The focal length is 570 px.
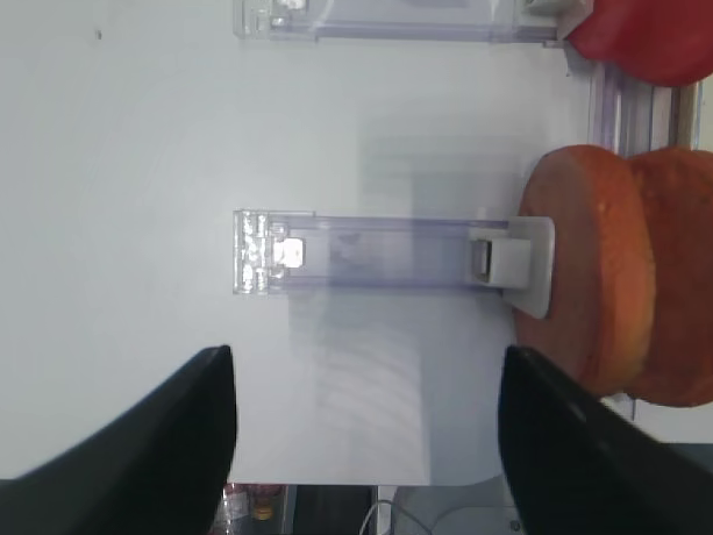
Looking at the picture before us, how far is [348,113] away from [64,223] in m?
0.139

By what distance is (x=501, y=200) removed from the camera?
265mm

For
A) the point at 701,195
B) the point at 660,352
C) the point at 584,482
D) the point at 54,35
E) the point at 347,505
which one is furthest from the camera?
the point at 347,505

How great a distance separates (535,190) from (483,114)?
53mm

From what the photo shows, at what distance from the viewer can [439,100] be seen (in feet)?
0.854

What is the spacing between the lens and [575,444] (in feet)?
0.274

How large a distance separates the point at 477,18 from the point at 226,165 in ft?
0.439

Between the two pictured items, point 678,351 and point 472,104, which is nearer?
point 678,351

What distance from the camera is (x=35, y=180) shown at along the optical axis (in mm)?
261

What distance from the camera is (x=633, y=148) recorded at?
263 millimetres

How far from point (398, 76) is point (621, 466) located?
0.712ft

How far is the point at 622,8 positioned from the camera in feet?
0.656

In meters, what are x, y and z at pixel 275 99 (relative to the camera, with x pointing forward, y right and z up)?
(0.259, -0.037, 0.077)

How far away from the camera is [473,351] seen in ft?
0.898

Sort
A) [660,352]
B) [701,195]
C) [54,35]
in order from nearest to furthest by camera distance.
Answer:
[701,195] → [660,352] → [54,35]

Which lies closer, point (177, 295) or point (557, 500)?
point (557, 500)

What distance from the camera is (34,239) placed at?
0.264m

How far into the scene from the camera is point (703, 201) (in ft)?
0.618

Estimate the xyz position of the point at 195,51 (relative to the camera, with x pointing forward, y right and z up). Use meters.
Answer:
(0.256, -0.073, 0.098)

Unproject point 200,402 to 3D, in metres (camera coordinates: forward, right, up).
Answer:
(0.098, -0.026, -0.023)

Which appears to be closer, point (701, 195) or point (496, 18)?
point (701, 195)

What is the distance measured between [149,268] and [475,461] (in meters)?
0.180

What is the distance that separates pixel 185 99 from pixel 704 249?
0.217 metres
